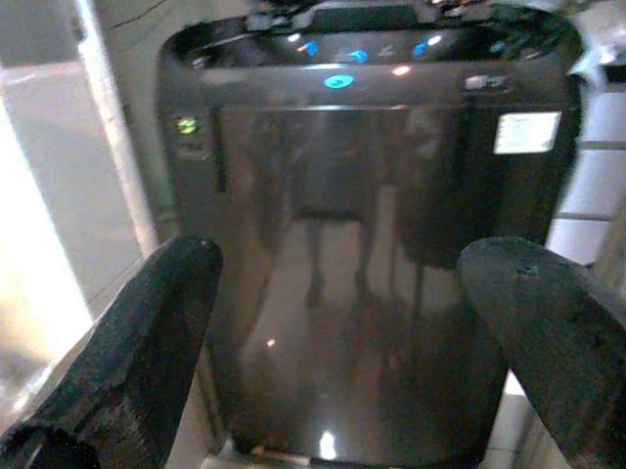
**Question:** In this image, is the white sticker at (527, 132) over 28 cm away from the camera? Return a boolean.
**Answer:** True

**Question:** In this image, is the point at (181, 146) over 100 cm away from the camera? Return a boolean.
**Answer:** False

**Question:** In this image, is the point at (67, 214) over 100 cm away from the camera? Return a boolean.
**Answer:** False

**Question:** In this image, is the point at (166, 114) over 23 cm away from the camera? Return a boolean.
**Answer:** True

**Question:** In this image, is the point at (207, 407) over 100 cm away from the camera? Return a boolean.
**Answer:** False

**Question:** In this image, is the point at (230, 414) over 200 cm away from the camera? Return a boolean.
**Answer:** False

